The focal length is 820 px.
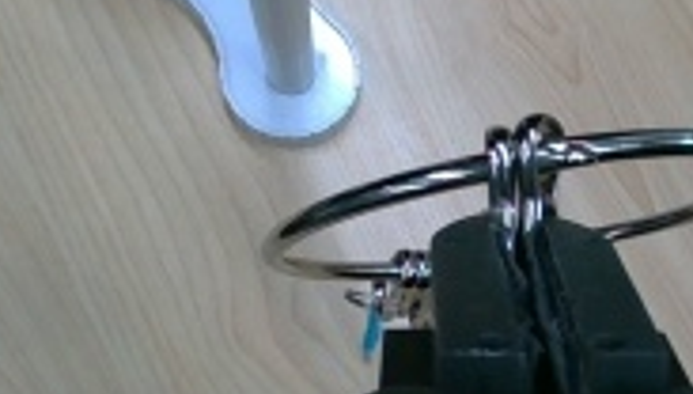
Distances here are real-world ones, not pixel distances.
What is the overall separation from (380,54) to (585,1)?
9.8cm

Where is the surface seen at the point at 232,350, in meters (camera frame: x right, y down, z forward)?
(-0.045, 0.062, 0.337)

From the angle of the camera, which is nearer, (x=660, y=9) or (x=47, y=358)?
(x=47, y=358)

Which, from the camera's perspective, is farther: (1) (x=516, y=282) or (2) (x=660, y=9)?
(2) (x=660, y=9)

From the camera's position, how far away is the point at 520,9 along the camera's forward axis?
36.8 centimetres

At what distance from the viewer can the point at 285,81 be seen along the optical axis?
1.087ft

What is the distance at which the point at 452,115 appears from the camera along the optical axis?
35.8 centimetres

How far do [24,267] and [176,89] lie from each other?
3.70 inches

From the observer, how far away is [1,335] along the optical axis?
33.7 centimetres

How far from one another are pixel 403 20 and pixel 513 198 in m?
0.263

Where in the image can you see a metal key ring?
(532, 198)

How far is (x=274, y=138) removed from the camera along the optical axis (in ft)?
1.149

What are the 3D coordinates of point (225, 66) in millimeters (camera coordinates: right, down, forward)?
(-49, -53, 349)

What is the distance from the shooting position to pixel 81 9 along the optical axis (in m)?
0.364

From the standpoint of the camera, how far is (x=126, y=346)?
337 millimetres

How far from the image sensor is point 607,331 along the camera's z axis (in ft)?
0.258

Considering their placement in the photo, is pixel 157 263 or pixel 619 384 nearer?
pixel 619 384

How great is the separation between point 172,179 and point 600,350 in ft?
0.955
